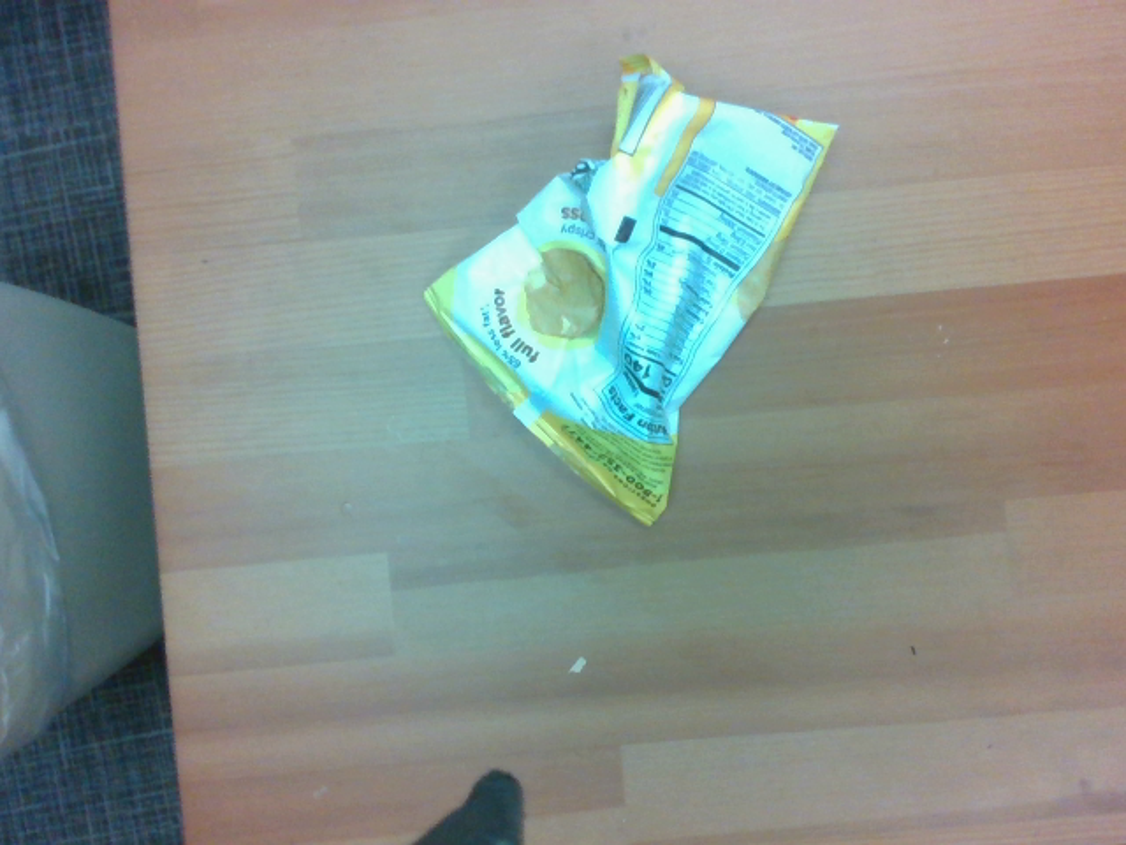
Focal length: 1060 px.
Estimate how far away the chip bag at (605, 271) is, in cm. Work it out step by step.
Real span: about 13.6 cm
Edges: (530, 431), (690, 94)
Span in the image = sqrt((690 - 530)^2 + (431 - 94)^2) = 373 px
Distance = focal length * real span / span in the image = 1060 * 13.6 / 373 = 38.6 cm
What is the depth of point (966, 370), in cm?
41.7
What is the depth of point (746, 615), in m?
0.417
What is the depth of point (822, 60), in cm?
41.8
